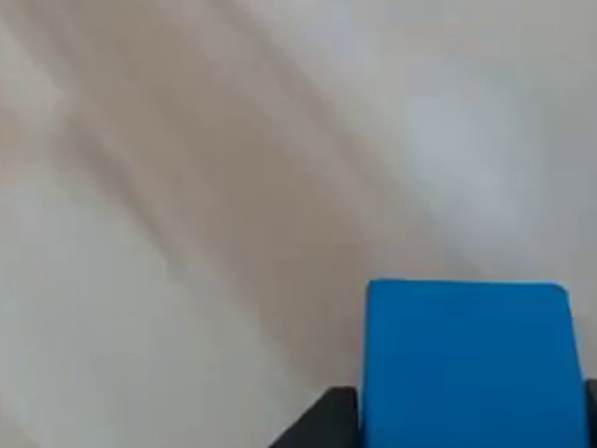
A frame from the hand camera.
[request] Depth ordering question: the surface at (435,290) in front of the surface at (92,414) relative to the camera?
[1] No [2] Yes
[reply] 2
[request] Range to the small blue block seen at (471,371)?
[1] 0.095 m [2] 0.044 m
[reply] 1
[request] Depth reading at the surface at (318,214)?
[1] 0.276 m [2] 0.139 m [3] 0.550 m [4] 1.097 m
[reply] 2
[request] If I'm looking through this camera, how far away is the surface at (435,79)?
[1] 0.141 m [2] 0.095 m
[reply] 1
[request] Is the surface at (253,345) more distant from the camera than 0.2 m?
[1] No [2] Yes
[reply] 1
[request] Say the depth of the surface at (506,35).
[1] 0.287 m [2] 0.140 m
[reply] 2
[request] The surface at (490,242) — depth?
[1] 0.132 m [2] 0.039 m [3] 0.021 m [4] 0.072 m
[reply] 1
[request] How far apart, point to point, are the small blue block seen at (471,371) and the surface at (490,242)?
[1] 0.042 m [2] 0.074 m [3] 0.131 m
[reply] 1
